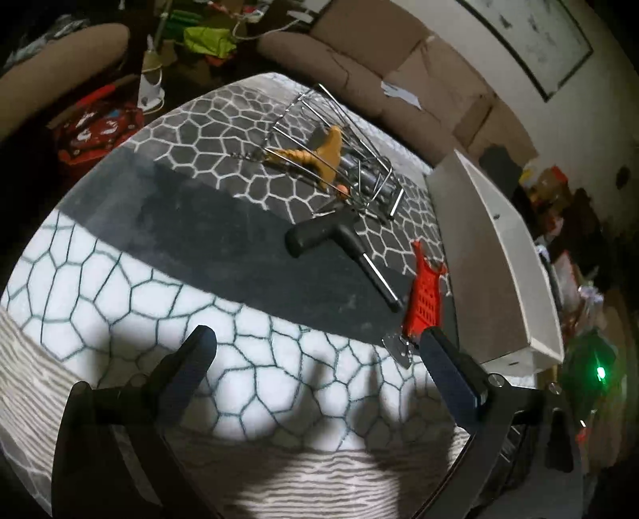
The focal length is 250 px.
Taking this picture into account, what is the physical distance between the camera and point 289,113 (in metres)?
0.341

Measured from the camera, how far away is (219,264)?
17.3 cm

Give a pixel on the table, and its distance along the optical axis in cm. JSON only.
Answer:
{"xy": [119, 303], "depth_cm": 12.1}

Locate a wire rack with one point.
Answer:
(343,159)

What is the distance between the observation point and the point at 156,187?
0.565 feet

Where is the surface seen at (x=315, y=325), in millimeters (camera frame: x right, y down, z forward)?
(-2, 54, 189)

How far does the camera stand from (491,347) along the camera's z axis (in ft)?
0.730

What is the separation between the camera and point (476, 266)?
291mm

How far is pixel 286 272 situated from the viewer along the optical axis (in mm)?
200

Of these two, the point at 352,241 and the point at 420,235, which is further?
the point at 420,235

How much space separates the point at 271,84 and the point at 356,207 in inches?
11.85

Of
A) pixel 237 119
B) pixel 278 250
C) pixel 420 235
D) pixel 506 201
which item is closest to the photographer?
pixel 278 250

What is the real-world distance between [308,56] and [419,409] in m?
1.093

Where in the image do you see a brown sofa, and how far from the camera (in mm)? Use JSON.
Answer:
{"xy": [399, 80], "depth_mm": 1067}

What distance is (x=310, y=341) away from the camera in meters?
0.180

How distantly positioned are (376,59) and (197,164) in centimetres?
139.6

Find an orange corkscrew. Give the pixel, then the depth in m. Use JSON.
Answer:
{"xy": [321, 152], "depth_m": 0.246}

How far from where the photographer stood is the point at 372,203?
0.319 meters

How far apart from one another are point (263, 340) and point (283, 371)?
26 mm

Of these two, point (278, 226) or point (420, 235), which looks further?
point (420, 235)

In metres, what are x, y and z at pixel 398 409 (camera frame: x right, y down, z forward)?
(0.073, 0.137, 0.183)
